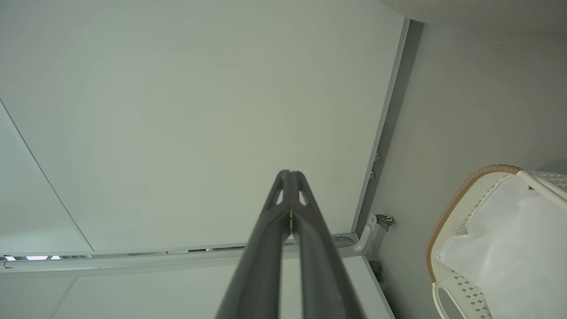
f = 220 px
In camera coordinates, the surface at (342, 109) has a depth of 0.723 meters.
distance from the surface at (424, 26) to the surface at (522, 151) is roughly 0.441 meters
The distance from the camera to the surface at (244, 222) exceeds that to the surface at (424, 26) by 0.303 meters.
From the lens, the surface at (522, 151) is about 0.396 meters away.
